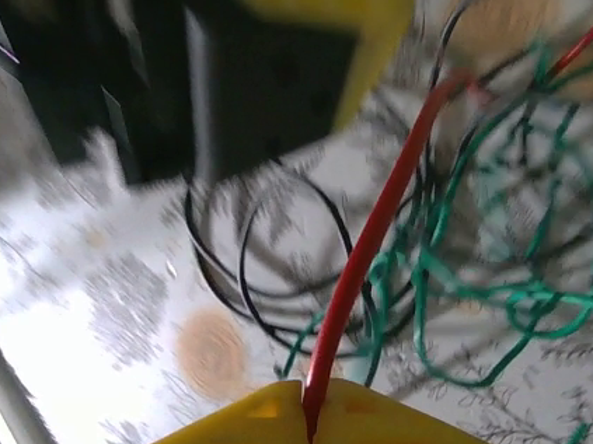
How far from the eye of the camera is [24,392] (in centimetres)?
32.3

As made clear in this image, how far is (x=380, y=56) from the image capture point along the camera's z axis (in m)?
0.124

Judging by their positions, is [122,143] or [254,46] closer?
[254,46]

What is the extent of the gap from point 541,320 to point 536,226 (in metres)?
0.034

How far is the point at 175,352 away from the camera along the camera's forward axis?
27.2 cm

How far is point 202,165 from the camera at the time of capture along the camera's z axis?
14.0 centimetres

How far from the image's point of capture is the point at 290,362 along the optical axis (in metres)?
0.242

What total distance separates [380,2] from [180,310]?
189 mm

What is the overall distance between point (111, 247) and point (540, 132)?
0.216 metres

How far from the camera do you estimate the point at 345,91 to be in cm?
12.9

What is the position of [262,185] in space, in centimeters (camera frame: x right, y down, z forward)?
(-1.5, -1.7, 25.2)

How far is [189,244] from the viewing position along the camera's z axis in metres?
0.270

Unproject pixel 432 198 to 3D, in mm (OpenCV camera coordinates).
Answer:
(54, -9, 215)

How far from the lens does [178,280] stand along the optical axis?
27.2 centimetres

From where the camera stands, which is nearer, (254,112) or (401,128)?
(254,112)

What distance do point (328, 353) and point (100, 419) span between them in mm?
249

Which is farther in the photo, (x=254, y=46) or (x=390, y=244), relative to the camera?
(x=390, y=244)
